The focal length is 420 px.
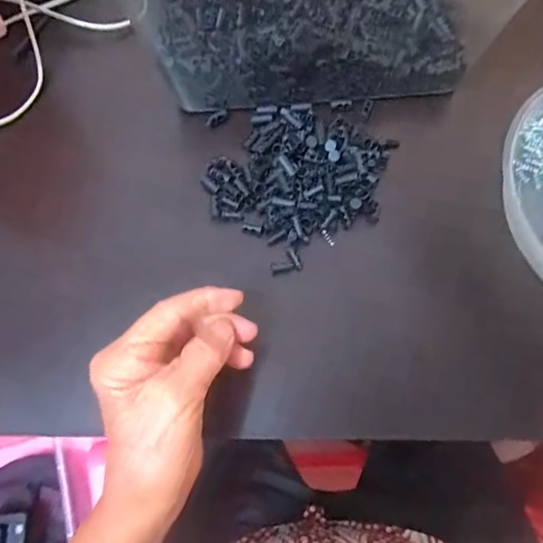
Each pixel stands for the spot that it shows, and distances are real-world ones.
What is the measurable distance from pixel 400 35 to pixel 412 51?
0.020 m

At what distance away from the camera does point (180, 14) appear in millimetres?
363

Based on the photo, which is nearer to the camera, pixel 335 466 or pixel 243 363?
pixel 243 363

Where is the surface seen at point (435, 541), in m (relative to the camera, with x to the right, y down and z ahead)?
(0.154, 0.254, 0.393)

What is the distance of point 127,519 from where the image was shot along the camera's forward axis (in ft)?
0.694

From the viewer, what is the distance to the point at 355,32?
14.17 inches

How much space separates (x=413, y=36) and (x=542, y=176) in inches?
6.43

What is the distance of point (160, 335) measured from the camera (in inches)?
8.91

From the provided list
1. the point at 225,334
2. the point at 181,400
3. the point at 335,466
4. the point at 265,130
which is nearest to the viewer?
the point at 181,400

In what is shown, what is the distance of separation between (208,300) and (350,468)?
0.348 meters

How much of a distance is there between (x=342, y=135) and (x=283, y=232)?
9.9 cm

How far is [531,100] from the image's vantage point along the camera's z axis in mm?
329

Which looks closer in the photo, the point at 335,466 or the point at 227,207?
the point at 227,207

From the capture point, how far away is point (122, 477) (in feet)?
0.690

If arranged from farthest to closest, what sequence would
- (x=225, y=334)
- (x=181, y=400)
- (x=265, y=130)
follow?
(x=265, y=130) → (x=225, y=334) → (x=181, y=400)

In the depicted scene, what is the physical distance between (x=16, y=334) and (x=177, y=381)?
36.07 inches

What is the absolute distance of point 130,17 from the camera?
16.02 inches

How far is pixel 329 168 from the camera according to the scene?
32.0cm

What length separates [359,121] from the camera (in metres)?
0.357

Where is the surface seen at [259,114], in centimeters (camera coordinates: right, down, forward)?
(-1.0, -13.5, 36.0)

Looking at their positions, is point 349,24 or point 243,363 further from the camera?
point 349,24

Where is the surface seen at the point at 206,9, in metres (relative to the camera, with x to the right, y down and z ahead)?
(-0.057, -0.230, 0.366)

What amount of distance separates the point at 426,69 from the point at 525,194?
0.434 feet
